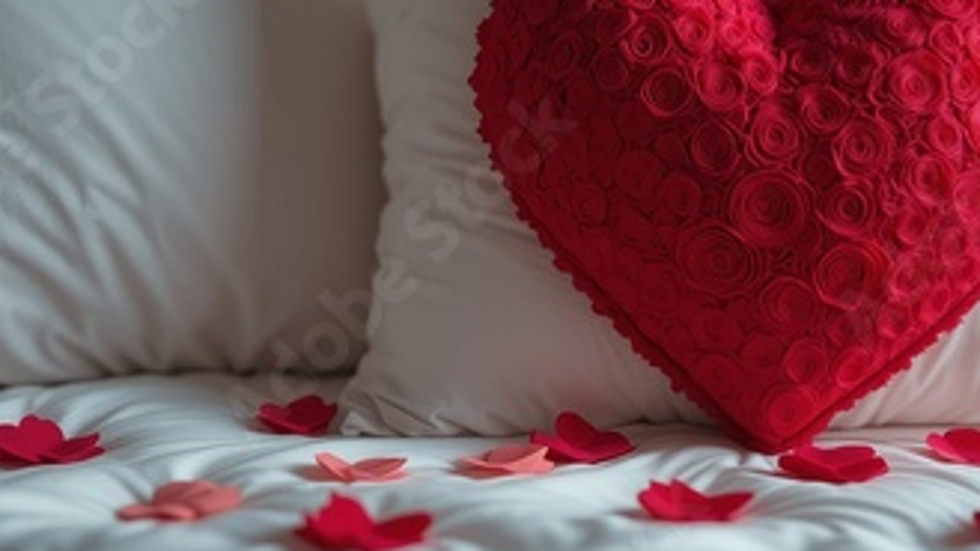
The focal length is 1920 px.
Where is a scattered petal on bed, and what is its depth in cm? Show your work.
Position in the image: (361, 528)
Edges: (302, 525), (427, 528)
Size in the image = sqrt((427 - 302)^2 + (528 - 525)^2) = 125 px
True size ≈ 7.3 cm
Depth = focal length * true size / size in the image = 1920 * 7.3 / 125 = 112.1 cm
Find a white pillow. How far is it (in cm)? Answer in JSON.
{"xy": [67, 132], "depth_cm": 141.0}
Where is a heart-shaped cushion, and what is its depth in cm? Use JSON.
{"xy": [775, 153], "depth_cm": 124.4}
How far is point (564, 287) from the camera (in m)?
1.30
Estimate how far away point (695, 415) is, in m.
1.33
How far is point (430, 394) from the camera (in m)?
1.31
